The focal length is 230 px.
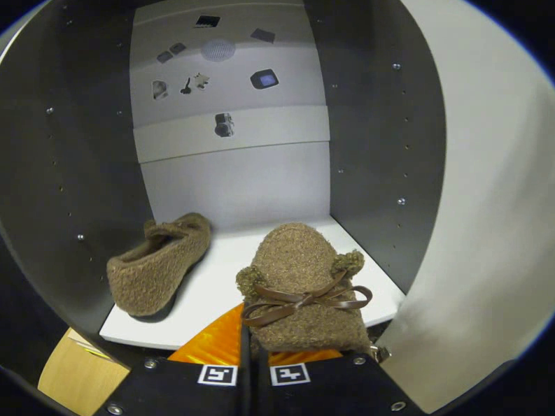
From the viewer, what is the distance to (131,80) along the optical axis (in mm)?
279

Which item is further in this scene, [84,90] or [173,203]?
[173,203]

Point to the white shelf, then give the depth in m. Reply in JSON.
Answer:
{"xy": [210, 292], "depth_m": 0.249}

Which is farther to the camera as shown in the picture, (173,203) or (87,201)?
(173,203)

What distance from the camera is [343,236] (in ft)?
1.179

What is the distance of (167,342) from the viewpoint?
16.6 centimetres

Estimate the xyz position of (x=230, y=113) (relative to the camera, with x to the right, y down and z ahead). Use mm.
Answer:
(-73, -177, 338)

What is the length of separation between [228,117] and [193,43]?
0.599 ft

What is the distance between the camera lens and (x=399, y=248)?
0.221 metres

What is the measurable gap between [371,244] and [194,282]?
0.781 ft

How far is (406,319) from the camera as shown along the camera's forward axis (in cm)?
18.2

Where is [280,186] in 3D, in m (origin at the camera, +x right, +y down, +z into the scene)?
(0.007, -0.043, 0.398)

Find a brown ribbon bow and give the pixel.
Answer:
(299, 300)

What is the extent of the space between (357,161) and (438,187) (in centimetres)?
15.1

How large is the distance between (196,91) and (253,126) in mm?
119

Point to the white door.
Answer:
[490, 193]

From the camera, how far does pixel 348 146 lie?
31.0 cm

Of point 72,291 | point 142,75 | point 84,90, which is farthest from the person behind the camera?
point 142,75

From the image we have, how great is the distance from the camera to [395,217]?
22.7 centimetres

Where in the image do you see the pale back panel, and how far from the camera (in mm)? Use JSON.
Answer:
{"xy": [232, 123], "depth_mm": 344}

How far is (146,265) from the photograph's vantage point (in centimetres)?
18.3
